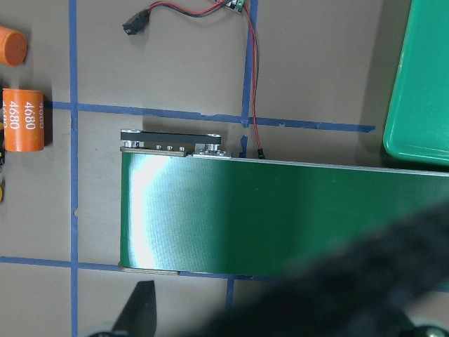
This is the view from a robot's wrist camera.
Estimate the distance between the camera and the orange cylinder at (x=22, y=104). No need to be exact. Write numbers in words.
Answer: Forty-one centimetres
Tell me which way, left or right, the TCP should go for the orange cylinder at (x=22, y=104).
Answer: Left
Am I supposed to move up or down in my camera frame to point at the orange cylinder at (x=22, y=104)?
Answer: Up
